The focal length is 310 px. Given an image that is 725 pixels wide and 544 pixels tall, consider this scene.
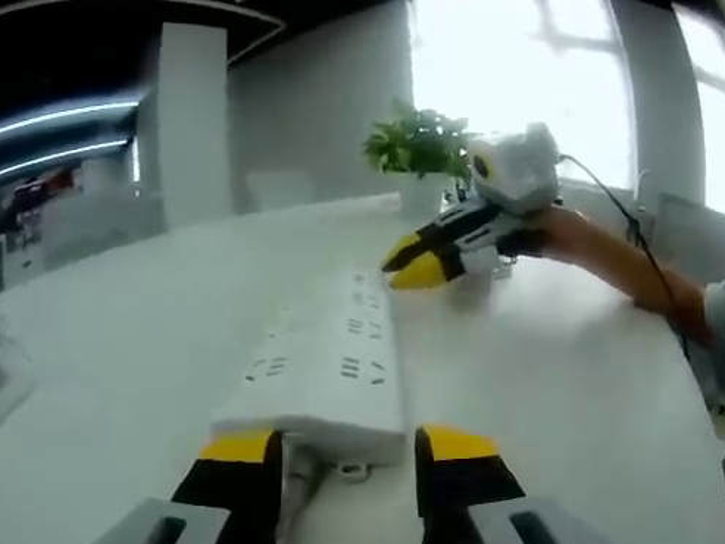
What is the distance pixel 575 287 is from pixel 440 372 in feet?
0.903

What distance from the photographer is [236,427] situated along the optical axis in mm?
109

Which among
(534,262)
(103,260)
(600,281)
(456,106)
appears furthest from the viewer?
(456,106)

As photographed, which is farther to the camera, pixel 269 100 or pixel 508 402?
pixel 269 100

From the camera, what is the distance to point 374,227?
2.364ft

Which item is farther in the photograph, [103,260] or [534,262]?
[103,260]

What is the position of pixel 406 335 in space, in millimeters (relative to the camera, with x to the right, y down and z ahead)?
(35, 50, 241)

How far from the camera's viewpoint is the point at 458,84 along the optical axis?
6.338 ft

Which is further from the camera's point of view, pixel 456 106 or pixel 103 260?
pixel 456 106

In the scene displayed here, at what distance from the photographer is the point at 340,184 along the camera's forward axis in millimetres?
2606

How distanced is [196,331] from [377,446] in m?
0.203

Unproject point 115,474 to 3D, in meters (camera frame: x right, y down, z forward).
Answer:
(-0.122, 0.100, 0.093)

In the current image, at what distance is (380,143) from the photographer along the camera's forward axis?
0.917m

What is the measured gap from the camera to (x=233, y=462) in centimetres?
7.5

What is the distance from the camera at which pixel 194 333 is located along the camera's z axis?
0.242 metres

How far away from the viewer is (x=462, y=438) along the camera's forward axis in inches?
3.51

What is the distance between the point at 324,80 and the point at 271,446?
2.866 meters

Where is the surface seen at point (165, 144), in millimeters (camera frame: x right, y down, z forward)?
(-1496, -1019, 1915)

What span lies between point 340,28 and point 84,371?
9.652ft

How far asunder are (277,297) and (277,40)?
3240mm

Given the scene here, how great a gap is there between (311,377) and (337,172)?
2.612 metres

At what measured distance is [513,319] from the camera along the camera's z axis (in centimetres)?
26.1

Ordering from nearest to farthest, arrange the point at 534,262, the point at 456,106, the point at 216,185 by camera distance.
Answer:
1. the point at 534,262
2. the point at 456,106
3. the point at 216,185
